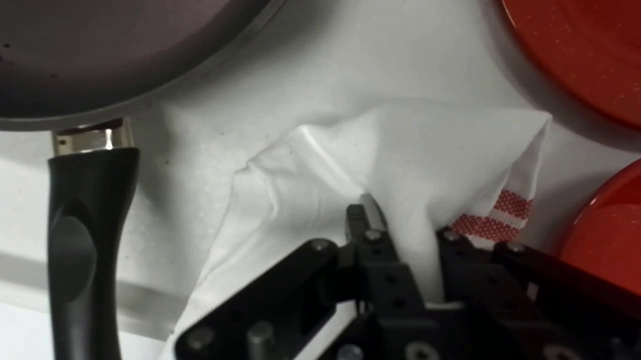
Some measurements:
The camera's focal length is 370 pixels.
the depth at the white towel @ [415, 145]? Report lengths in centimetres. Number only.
15.6
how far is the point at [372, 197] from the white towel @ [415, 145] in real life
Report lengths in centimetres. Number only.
2.9
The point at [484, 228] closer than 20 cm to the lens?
yes
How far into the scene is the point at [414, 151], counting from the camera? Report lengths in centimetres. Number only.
15.5
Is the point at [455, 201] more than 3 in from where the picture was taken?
yes
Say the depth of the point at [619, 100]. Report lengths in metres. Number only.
0.210
